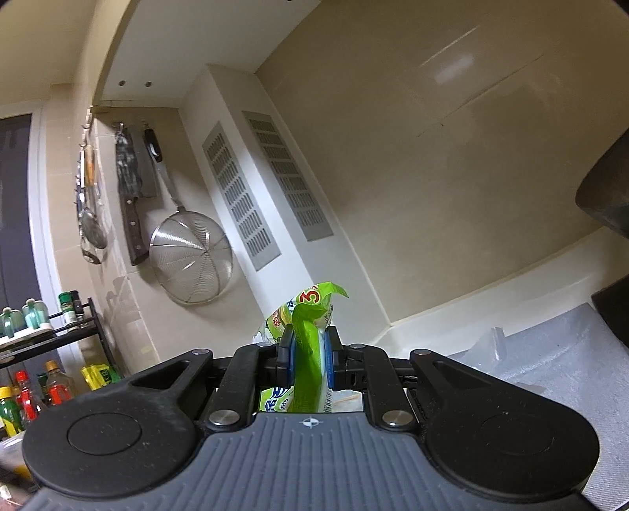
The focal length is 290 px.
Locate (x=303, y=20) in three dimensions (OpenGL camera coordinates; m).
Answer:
(-0.020, 0.556, -0.512)

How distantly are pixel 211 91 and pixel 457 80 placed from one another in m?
0.48

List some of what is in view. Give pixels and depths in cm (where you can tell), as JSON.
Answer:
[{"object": "strainer", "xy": [191, 258], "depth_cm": 45.4}, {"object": "dark pot", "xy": [606, 197]}]

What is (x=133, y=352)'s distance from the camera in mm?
493

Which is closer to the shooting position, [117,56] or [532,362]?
[532,362]

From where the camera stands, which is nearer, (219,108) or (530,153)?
(530,153)

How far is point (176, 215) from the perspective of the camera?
0.46 m

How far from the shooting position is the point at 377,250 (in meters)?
0.55

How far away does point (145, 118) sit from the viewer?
1.739 ft

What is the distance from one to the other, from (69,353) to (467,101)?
41.34 inches

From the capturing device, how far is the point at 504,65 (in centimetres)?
32.5

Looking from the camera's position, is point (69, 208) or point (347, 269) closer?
point (347, 269)

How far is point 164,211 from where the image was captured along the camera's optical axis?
0.49m

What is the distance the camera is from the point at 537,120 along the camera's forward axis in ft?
1.06

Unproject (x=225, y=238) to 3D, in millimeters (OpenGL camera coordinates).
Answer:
(-156, 44, -517)

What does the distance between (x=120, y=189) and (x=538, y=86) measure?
72.1 centimetres

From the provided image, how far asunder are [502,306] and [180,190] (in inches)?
24.56

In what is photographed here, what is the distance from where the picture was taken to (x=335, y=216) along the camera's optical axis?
0.58m
